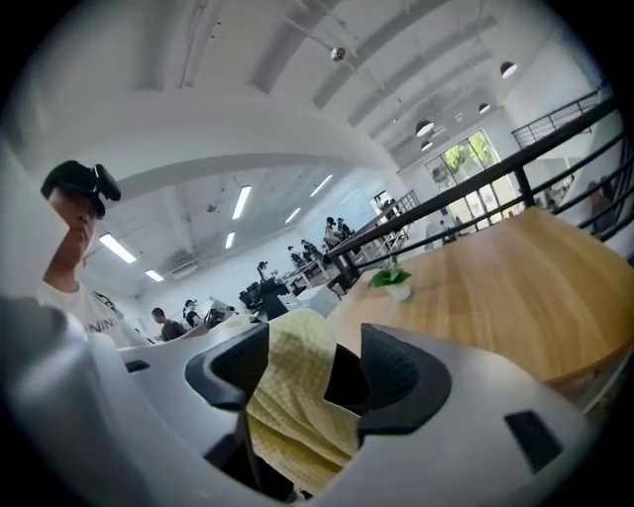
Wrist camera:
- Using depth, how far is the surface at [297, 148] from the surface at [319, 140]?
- 0.736 metres
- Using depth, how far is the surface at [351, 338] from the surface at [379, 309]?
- 0.185 metres
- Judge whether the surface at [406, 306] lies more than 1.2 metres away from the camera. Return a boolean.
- false
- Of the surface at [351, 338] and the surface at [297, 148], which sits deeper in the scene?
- the surface at [297, 148]
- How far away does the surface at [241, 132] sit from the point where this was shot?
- 1.172 metres
